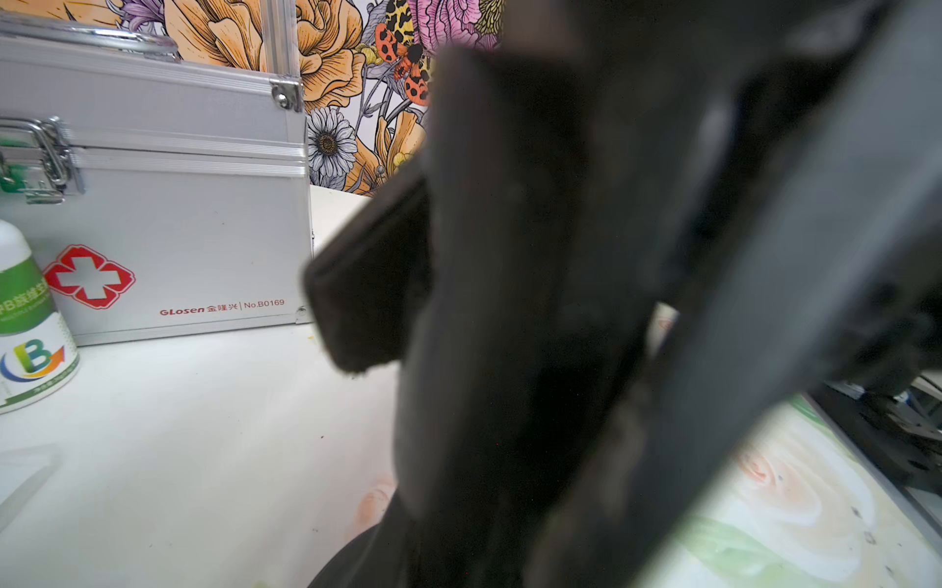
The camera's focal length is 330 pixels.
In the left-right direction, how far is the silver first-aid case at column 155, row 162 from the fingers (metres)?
0.175 m left.

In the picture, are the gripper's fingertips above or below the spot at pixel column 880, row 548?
Above.

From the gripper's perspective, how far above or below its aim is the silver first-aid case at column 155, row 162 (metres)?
0.061 m up.

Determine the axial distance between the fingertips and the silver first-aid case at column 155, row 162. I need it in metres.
0.136 m.

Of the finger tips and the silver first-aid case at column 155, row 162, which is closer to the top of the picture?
The silver first-aid case at column 155, row 162.

